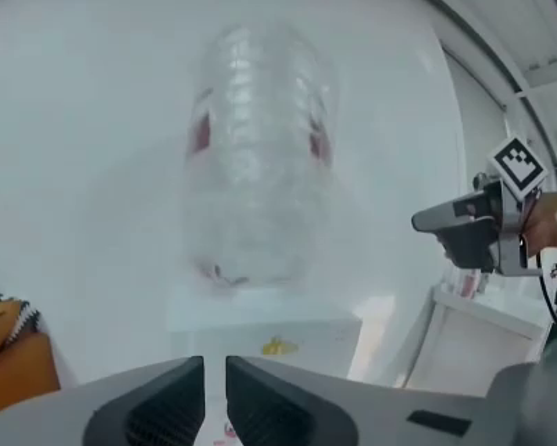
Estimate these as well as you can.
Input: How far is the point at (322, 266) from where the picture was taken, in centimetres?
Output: around 69.7 cm
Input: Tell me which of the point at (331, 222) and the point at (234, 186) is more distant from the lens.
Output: the point at (331, 222)
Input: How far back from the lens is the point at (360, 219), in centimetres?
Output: around 75.1 cm
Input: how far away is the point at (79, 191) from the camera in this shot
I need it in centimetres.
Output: around 46.4 cm
